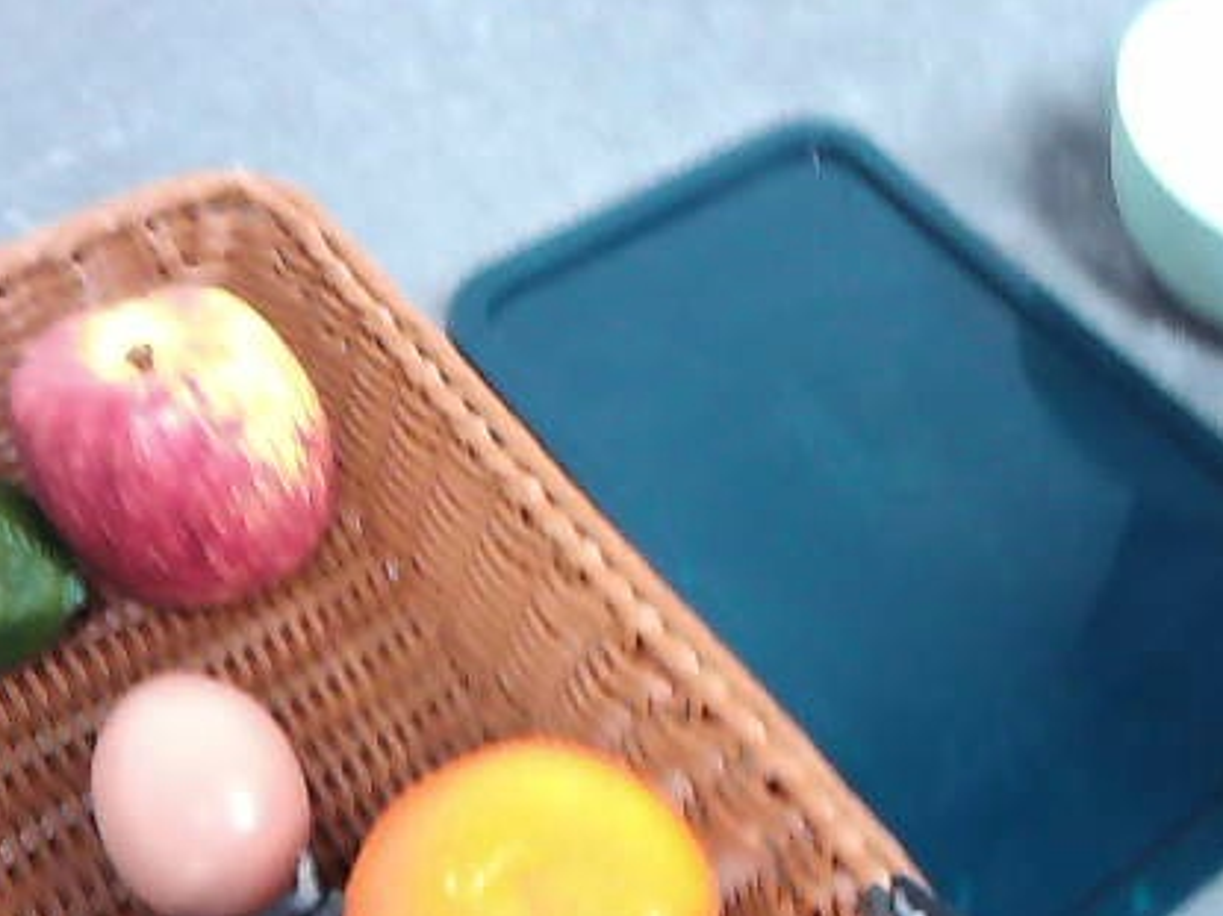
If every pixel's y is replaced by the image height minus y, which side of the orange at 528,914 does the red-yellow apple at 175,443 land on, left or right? left
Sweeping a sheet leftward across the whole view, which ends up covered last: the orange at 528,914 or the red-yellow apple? the red-yellow apple
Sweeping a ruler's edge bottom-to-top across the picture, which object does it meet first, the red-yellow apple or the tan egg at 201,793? the tan egg
